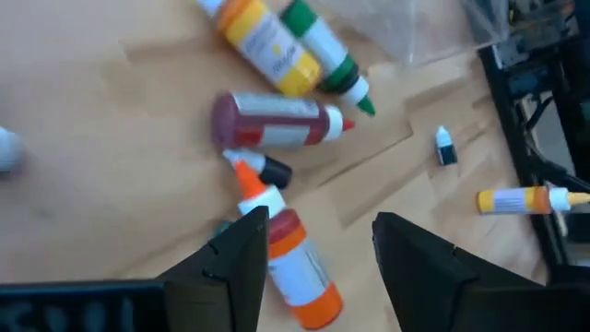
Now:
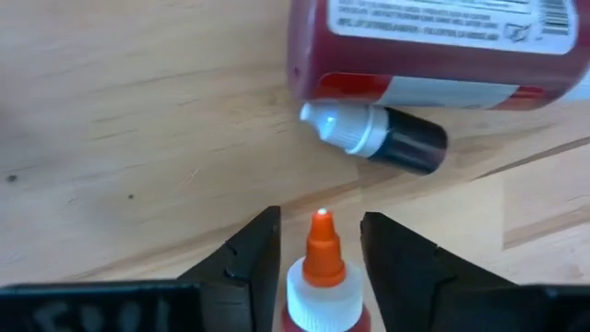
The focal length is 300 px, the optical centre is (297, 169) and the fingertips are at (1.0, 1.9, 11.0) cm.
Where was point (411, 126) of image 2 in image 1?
[274, 162]
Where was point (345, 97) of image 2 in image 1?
[245, 145]
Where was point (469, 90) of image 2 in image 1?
[292, 134]
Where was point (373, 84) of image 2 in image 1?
[257, 136]
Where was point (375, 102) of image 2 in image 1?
[258, 145]
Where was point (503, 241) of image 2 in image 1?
[341, 223]
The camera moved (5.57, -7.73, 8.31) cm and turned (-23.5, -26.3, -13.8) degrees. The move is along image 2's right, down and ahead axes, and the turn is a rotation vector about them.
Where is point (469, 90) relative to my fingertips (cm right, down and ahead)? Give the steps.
Same point in image 1: (292, 134)
Lens distortion: small
With the camera's turn undone = (292, 134) rotated by (23.5, 26.3, 13.8) degrees = (481, -1)
Shift in y = -1 - 90 = -91 px
Pixels from centre = -1 - 169 = -170 px
Depth = (focal length * move down - pixels from centre * move ahead) / shift = (300 * (-7.73) - (-170) * 8.31) / (-91) = (-2319 - (-1412.7)) / (-91) = -906.3 / (-91) = 10.0 cm
Right of the camera = (x - centre x) * depth / focal length = (469 - 297) * 10.0 / 300 = 5.7 cm
Down from the camera = (y - centre y) * depth / focal length = (90 - 169) * 10.0 / 300 = -2.6 cm
Offset = (right, down, depth) - fingertips = (5.7, -2.6, 10.0) - (1.0, 1.9, 11.0) = (4.7, -4.5, -1.0) cm
Is that point where the fingertips would close? no
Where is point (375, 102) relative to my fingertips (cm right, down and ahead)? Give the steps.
Same point in image 1: (258, 145)
Lens distortion: small
With the camera's turn undone = (258, 145) rotated by (23.5, 26.3, 13.8) degrees = (431, 10)
Shift in y = 10 - 102 = -92 px
Pixels from centre = 10 - 169 = -159 px
Depth = (focal length * move down - pixels from centre * move ahead) / shift = (300 * (-7.73) - (-159) * 8.31) / (-92) = (-2319 - (-1321.29)) / (-92) = -997.71 / (-92) = 10.8 cm
Right of the camera = (x - centre x) * depth / focal length = (375 - 297) * 10.8 / 300 = 2.8 cm
Down from the camera = (y - centre y) * depth / focal length = (102 - 169) * 10.8 / 300 = -2.4 cm
Offset = (right, down, depth) - fingertips = (2.8, -2.4, 10.8) - (1.0, 1.9, 11.0) = (1.8, -4.3, -0.2) cm
Is that point where the fingertips would close? no
